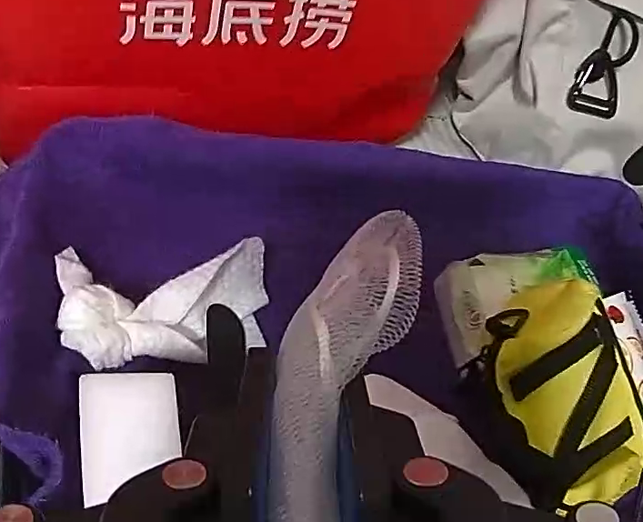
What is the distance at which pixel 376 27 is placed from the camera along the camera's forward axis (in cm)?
22.8

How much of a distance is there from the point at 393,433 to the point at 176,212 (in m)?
0.17

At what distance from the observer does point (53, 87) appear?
21.6 centimetres

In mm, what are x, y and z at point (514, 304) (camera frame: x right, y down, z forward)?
(83, 19, 231)

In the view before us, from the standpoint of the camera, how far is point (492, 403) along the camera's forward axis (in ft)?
0.69

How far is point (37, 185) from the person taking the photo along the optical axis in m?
0.20

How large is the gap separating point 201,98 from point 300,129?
5.4cm

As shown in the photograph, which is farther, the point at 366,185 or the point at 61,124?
the point at 366,185

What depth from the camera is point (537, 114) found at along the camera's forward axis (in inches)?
11.49

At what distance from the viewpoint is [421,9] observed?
225 millimetres

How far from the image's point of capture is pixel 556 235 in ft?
1.01

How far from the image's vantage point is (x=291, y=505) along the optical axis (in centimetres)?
11.0

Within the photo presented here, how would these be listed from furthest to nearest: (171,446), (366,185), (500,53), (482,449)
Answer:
(500,53) → (366,185) → (482,449) → (171,446)

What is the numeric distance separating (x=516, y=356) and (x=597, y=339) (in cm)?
4.5

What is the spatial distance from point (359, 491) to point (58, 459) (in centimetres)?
11.8

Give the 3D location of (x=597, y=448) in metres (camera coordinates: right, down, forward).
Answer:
(0.120, 0.083, 0.213)

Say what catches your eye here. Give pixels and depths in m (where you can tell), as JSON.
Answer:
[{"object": "white block", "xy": [127, 429], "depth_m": 0.147}, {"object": "yellow pouch", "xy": [564, 393], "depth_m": 0.216}, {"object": "purple towel", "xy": [309, 184], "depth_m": 0.259}, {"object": "knotted white tissue", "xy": [145, 311], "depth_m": 0.203}, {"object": "white foam mesh sleeve", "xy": [355, 284]}]

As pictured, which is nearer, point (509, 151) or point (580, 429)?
point (580, 429)
